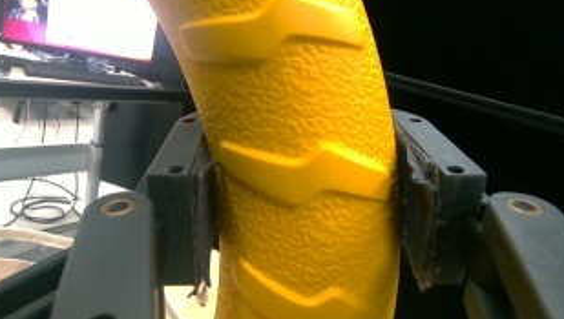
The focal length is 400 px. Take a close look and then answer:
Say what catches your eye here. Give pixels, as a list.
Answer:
- ring (289, 155)

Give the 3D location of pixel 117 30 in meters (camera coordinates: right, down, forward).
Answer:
(-0.755, -0.595, 1.778)

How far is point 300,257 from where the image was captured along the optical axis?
0.084 meters

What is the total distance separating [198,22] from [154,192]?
0.034 meters

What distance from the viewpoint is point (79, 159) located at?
190.4cm

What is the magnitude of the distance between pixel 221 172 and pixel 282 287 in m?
0.028

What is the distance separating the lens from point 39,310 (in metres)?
0.065

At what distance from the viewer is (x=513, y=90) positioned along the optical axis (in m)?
1.089

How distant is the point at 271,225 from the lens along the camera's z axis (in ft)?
0.276

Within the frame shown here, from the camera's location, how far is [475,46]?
44.70 inches

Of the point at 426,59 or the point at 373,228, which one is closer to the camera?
the point at 373,228

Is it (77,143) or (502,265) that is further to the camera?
(77,143)

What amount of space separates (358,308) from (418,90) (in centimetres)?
122.9

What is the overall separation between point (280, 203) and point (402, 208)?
31mm

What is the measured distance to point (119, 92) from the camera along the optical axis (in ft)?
4.008

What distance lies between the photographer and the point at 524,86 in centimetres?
107.3

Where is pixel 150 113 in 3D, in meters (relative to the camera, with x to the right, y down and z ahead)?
(-0.672, -0.234, 2.000)

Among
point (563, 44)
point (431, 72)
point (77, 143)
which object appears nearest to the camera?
point (563, 44)
